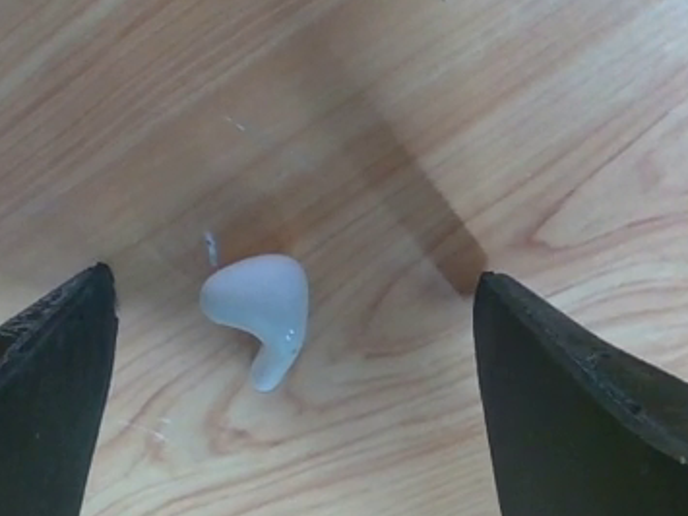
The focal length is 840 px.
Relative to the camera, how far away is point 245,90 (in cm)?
13.2

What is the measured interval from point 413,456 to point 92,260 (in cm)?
7.8

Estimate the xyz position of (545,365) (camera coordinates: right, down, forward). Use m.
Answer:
(0.025, 0.013, 0.109)

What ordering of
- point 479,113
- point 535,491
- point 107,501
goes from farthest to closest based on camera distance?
point 107,501, point 479,113, point 535,491

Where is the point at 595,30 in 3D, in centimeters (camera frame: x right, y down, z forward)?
(3.9, -3.5, 13.0)

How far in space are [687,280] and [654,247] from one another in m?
0.01

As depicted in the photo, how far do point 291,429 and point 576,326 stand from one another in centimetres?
7.3

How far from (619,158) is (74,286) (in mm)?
92

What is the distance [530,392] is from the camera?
0.12 m

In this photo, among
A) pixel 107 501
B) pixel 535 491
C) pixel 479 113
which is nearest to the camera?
pixel 535 491

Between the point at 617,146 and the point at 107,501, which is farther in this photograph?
the point at 107,501

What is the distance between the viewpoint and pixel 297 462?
17.8cm

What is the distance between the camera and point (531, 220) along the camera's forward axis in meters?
0.15

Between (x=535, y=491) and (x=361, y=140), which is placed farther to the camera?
(x=361, y=140)

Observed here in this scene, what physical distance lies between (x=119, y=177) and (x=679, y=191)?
9.6 centimetres

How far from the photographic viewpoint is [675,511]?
74 mm

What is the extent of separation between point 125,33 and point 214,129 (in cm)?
2.1

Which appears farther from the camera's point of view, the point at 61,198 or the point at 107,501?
the point at 107,501

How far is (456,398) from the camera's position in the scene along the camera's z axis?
170mm

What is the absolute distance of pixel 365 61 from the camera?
13.0 cm

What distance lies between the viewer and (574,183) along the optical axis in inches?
5.70

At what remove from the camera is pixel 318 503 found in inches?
7.28

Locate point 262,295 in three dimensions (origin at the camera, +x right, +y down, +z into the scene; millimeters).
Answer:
(-14, 6, 147)
